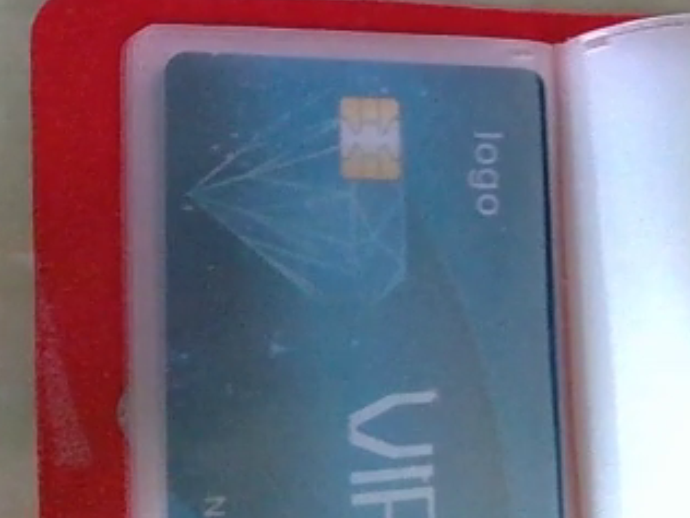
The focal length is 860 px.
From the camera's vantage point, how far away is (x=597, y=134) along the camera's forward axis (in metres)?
0.124

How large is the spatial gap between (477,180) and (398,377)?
0.094 ft

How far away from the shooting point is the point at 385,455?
0.375ft

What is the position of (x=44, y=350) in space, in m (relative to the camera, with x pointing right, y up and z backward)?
(-0.038, -0.012, -0.109)

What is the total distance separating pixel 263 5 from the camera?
0.116m

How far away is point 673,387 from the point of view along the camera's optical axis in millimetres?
119

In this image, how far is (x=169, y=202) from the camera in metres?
0.107

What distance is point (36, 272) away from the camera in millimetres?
111

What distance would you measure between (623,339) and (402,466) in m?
0.036

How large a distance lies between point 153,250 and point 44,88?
0.027m

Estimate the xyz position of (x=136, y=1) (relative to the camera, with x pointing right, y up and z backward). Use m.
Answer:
(-0.028, 0.035, -0.112)

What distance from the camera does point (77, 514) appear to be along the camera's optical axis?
0.109 m

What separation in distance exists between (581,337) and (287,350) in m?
0.044

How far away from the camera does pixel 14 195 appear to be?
0.114m

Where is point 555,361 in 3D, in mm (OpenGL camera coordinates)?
(29, -14, -122)

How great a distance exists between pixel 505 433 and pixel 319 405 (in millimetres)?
26

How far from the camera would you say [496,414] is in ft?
0.391

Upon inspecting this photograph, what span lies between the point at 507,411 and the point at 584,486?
0.055 feet
